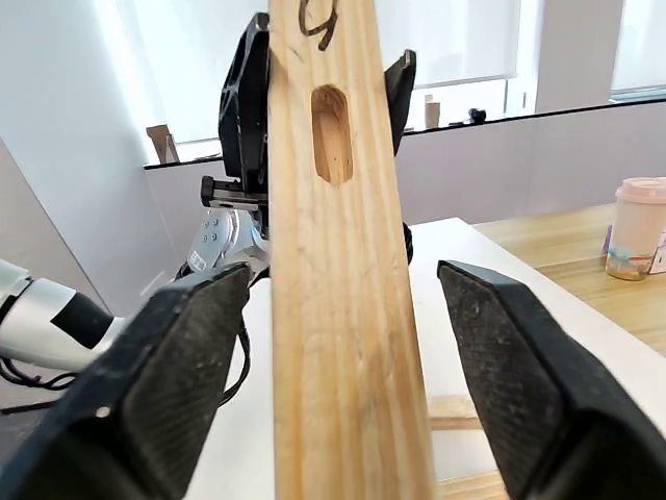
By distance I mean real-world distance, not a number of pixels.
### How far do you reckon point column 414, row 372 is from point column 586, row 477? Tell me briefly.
roughly 41 mm

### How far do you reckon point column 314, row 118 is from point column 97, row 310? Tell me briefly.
roughly 335 mm

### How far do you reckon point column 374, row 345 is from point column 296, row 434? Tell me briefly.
roughly 30 mm

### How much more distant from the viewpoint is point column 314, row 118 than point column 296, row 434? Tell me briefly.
My estimate is 34 mm.

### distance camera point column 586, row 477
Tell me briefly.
Around 51 mm.

